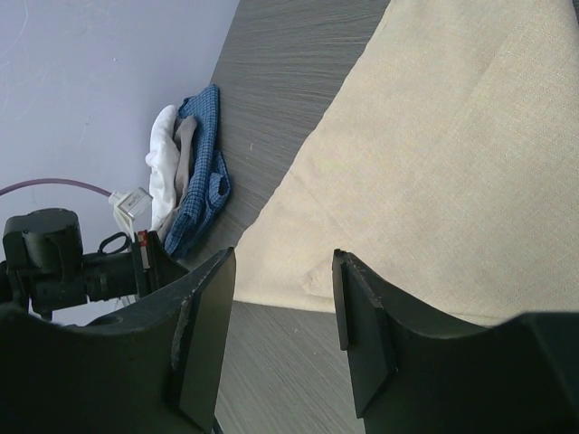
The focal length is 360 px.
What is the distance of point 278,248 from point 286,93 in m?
0.21

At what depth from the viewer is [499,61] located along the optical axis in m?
0.27

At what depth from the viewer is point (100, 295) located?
429 mm

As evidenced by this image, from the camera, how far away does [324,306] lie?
349 millimetres

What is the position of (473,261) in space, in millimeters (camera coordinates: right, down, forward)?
(131, 32, 253)

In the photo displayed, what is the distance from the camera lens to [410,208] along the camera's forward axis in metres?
0.30

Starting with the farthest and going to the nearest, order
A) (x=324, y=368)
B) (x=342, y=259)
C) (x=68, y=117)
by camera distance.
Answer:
(x=68, y=117)
(x=324, y=368)
(x=342, y=259)

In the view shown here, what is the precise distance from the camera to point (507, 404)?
3.8 cm

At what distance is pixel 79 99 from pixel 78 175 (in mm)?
145

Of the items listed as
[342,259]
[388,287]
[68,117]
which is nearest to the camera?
[388,287]

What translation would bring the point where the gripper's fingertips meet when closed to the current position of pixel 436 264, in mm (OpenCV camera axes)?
(115, 19, 123)

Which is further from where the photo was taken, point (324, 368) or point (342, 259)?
point (324, 368)

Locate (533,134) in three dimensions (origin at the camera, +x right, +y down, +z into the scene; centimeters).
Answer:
(16.4, -5.6, 23.7)

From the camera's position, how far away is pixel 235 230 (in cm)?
50.8

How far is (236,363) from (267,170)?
250 mm

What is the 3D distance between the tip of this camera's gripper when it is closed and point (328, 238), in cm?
21.9

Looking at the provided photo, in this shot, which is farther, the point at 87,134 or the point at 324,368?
the point at 87,134

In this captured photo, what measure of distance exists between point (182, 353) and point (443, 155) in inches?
10.40

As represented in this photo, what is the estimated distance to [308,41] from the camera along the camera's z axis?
0.47 meters

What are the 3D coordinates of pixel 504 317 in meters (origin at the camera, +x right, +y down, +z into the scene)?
(0.140, 0.067, 0.230)

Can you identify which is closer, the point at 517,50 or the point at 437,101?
the point at 517,50

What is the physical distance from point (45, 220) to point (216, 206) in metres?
0.21

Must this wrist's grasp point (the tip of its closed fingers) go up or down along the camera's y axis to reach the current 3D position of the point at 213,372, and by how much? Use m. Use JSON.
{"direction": "down", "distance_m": 0.031}

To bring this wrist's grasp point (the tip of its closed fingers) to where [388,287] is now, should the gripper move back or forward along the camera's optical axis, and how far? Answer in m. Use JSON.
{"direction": "back", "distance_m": 0.050}

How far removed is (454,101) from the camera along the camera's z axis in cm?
28.6

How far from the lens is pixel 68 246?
388 mm

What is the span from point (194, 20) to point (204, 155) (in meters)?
0.33
